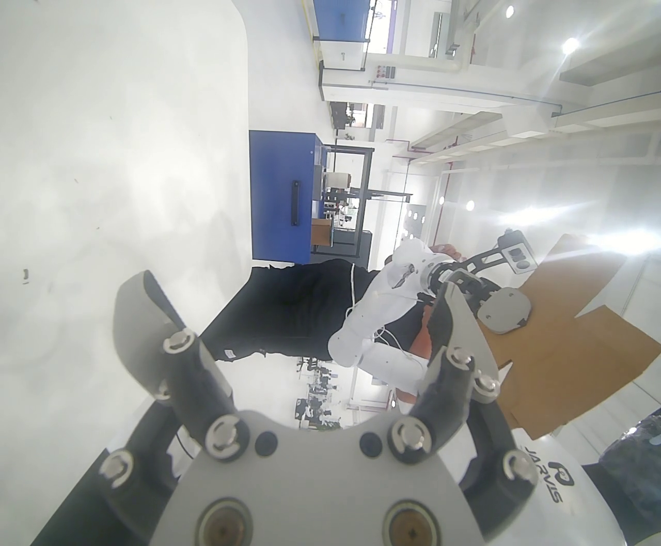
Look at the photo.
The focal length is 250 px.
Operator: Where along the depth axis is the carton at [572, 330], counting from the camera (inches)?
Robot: 9.7 inches
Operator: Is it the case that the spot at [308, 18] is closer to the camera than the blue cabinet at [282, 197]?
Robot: No
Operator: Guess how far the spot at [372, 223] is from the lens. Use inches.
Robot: 266.5 inches
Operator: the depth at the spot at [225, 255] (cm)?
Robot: 53.5 centimeters
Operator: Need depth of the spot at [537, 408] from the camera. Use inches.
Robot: 9.3 inches
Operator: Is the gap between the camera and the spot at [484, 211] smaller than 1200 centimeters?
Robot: Yes
